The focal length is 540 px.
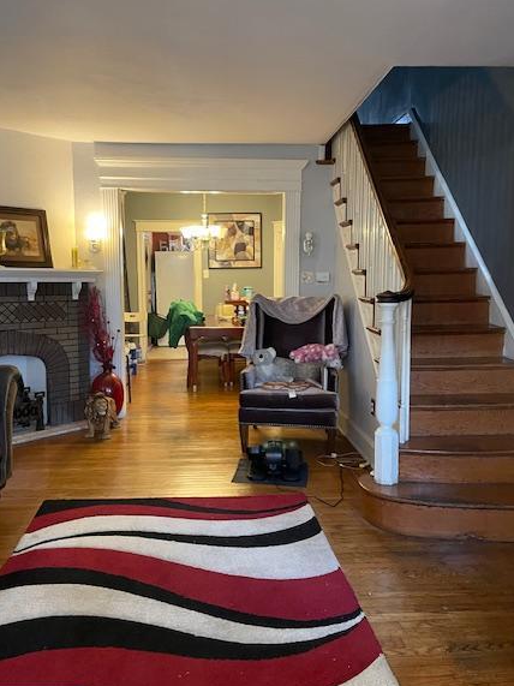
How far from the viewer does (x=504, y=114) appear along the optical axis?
3519mm

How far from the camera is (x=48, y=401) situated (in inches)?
175

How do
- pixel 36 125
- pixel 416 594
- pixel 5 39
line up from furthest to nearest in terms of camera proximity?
pixel 36 125
pixel 5 39
pixel 416 594

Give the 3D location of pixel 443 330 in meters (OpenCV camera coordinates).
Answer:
(1.23, -0.08, 3.61)

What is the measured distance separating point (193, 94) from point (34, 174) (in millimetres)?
1838

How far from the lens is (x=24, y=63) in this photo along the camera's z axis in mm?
2834

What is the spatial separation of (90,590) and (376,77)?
2.97 meters

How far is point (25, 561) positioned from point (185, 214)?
21.9ft

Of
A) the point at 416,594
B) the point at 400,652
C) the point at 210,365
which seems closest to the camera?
the point at 400,652

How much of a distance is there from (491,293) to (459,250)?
50 cm

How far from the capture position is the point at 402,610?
205 cm

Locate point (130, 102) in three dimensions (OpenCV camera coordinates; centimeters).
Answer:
(-81, -153, 346)

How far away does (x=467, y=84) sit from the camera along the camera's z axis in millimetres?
4026

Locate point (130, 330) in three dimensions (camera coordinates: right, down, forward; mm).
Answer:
(-1897, -180, 8116)

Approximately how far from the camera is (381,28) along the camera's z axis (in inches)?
97.0

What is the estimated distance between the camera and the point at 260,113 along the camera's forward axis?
12.3 ft

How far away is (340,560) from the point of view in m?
2.41

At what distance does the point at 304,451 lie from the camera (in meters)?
3.96

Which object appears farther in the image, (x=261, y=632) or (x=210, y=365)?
(x=210, y=365)

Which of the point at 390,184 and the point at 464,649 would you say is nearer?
the point at 464,649

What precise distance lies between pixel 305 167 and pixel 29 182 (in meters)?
2.32

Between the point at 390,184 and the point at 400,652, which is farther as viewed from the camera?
the point at 390,184

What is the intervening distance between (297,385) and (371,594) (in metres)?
1.97
